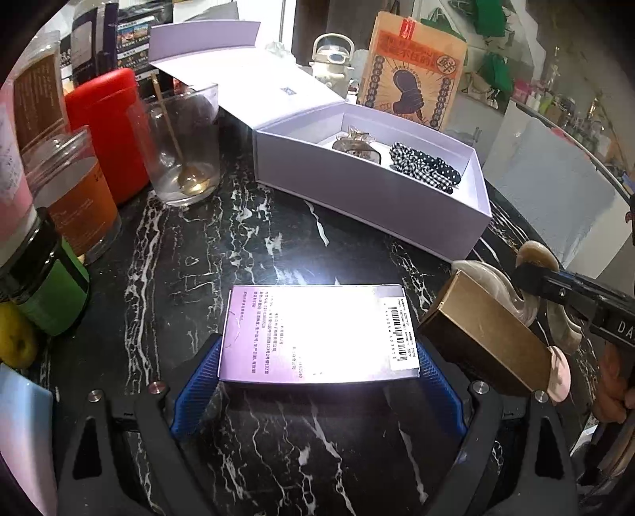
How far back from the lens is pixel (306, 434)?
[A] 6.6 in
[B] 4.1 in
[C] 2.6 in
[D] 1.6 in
[B] 4.1 in
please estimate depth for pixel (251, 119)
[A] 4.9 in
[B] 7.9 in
[B] 7.9 in
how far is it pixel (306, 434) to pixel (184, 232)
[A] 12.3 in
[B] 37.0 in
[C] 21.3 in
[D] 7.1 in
[D] 7.1 in
